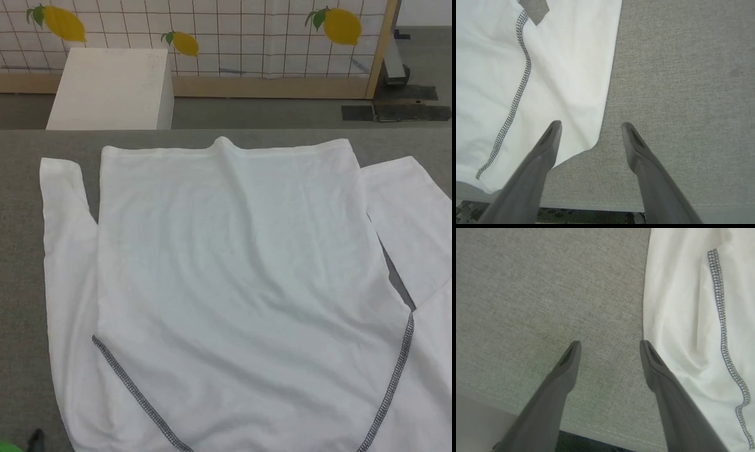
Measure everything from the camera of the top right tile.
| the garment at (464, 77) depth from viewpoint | 0.160 metres |
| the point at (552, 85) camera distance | 0.146 metres |
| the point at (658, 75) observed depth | 0.149 metres |
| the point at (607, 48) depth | 0.143 metres |
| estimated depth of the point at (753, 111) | 0.140 metres |
